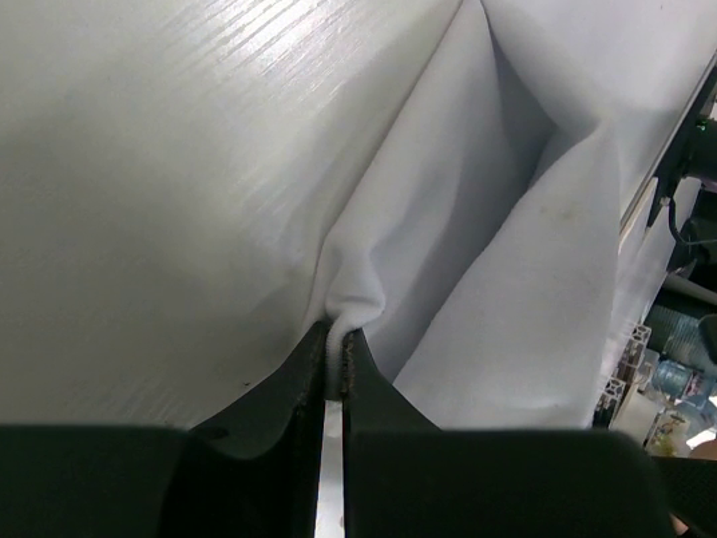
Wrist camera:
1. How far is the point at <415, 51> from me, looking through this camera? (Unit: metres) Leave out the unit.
0.145
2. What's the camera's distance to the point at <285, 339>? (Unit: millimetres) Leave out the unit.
145
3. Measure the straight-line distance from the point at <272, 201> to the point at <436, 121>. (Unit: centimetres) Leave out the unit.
5.9
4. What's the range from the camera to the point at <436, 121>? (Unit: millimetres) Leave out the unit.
153
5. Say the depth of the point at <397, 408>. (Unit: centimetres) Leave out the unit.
8.6
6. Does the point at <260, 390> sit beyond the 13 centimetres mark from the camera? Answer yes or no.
no
